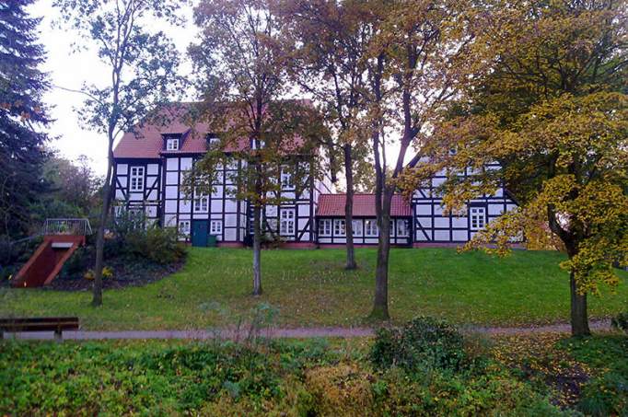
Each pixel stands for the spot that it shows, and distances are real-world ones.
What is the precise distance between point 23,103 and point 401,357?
7840 millimetres

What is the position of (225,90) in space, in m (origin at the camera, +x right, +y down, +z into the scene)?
(-3.09, -4.10, 16.95)

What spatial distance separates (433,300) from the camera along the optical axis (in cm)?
1652

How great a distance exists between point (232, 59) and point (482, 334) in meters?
12.4

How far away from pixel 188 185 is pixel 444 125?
10.2 m

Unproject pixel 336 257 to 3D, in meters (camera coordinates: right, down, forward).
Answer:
(1.16, 2.50, 24.97)

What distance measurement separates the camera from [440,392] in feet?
22.4

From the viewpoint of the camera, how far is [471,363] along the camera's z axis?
786 cm

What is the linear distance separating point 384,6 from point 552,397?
10979mm

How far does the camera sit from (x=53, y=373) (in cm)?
698

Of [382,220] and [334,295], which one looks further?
[334,295]

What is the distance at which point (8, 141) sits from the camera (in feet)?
70.2

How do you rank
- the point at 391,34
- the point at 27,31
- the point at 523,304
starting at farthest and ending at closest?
1. the point at 27,31
2. the point at 523,304
3. the point at 391,34

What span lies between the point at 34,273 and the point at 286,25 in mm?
14758

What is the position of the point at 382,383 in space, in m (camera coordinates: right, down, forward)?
(0.96, 2.45, 6.82)

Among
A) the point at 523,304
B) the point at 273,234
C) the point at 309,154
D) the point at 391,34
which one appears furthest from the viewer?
the point at 273,234

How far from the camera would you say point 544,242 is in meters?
10.8

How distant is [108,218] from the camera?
2294 centimetres

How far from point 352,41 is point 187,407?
11.8 metres

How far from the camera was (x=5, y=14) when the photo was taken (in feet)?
54.3

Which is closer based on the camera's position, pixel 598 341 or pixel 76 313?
pixel 598 341

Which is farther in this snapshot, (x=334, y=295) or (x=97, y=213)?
(x=97, y=213)

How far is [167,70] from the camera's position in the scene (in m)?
15.1
